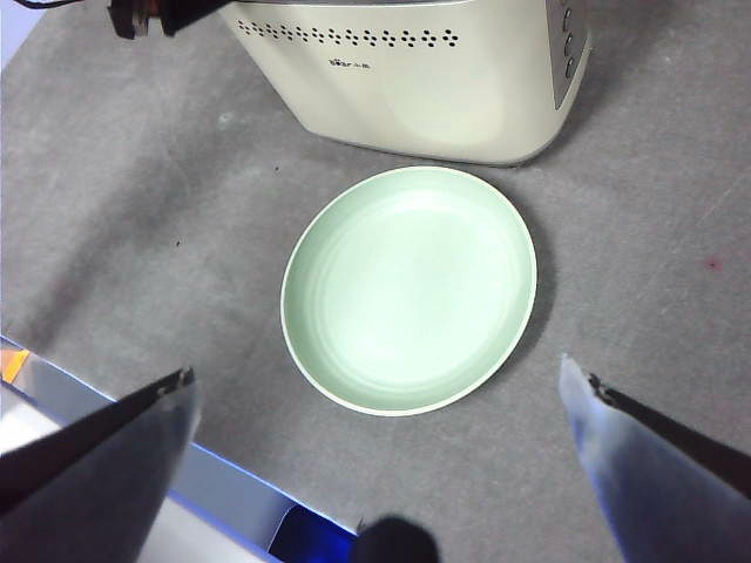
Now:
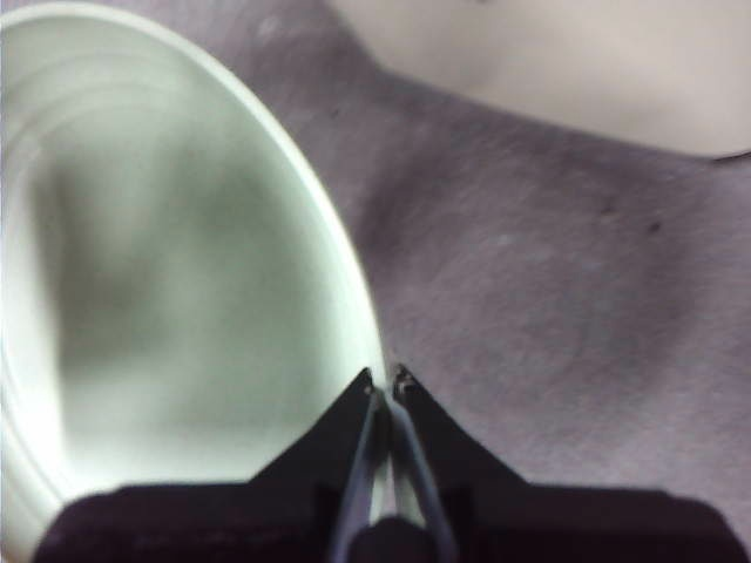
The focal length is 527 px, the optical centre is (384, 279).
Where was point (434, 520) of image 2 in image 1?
on the gripper
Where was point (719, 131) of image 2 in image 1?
[507, 142]
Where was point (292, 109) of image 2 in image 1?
[244, 169]
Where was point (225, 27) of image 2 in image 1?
[192, 121]
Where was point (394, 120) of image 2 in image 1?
[319, 167]
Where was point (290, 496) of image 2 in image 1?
on the gripper
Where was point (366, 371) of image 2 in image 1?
on the gripper
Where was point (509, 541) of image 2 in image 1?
on the gripper
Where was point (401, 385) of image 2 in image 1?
on the gripper
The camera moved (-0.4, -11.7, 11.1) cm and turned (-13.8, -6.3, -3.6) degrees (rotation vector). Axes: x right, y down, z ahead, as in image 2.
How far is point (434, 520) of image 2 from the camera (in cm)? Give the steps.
Same point in image 1: it moves with the camera, so can't triangulate
Depth ≈ 7.7 cm
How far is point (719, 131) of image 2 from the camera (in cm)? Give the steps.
Same point in image 1: (507, 142)
Lens distortion: small
With the camera's turn undone = (507, 142) rotated by (13.8, 6.3, 3.6) degrees = (600, -2)
Shift in y = -2 - 131 = -133 px
Pixels from centre = -2 - 279 = -281 px
Depth = (focal length * move down - pixels from centre * move ahead) / shift = (527 * (-11.7) - (-281) * 11.1) / (-133) = (-6165.9 - (-3119.1)) / (-133) = -3046.8 / (-133) = 22.9 cm
